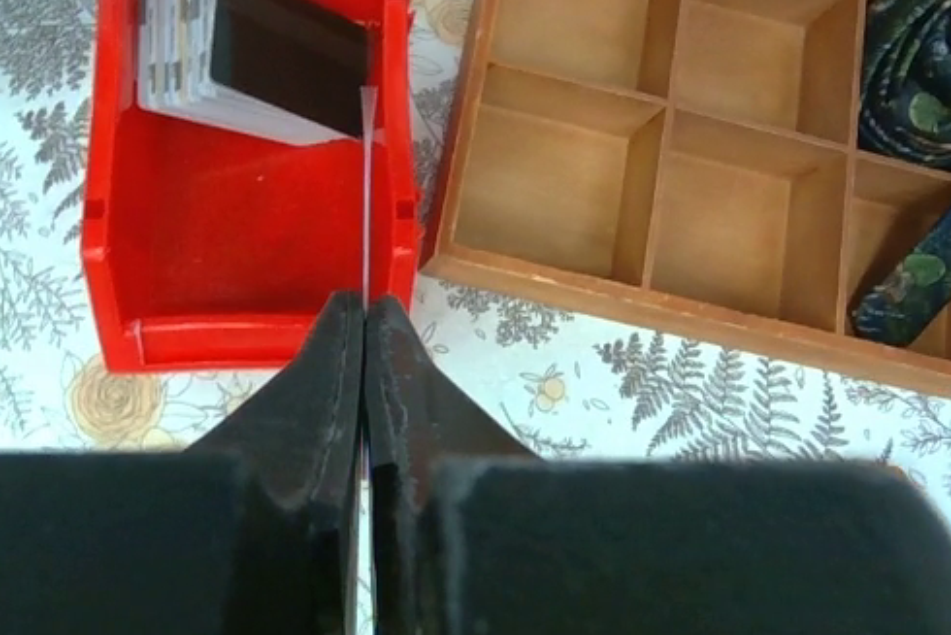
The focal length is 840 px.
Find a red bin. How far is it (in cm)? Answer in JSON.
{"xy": [103, 125], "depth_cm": 30.7}
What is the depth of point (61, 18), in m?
0.397
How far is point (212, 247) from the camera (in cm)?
37.7
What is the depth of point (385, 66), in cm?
32.3
